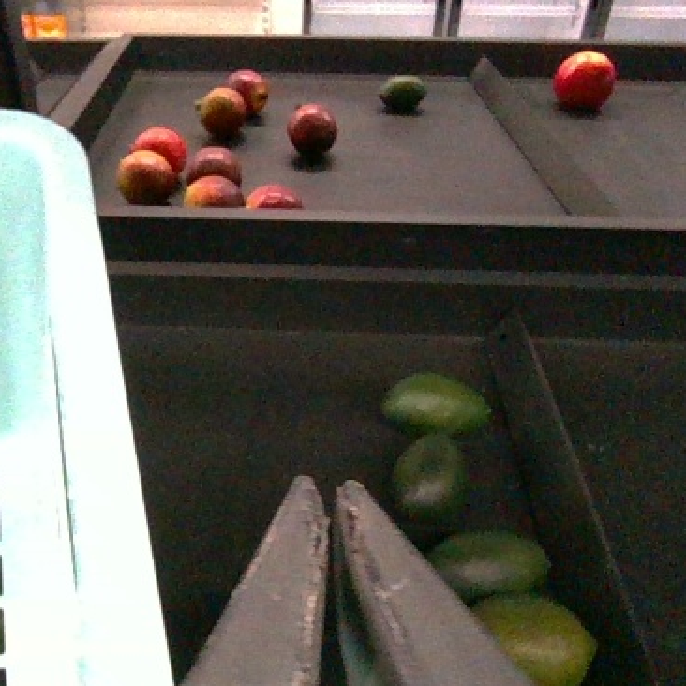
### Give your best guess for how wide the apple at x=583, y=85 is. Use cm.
9.5cm

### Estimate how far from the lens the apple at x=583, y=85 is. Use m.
1.245m

